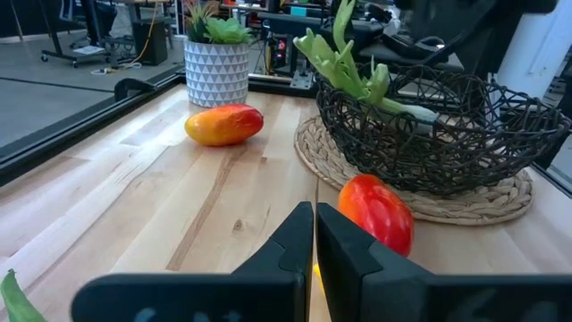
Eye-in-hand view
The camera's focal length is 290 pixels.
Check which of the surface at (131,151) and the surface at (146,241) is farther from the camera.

It would be the surface at (131,151).

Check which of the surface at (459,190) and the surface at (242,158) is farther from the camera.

It would be the surface at (242,158).

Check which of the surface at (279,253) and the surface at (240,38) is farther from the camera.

It would be the surface at (240,38).

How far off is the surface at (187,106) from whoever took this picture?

The depth is 0.63 meters.

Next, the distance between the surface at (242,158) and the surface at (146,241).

0.20 meters or so.

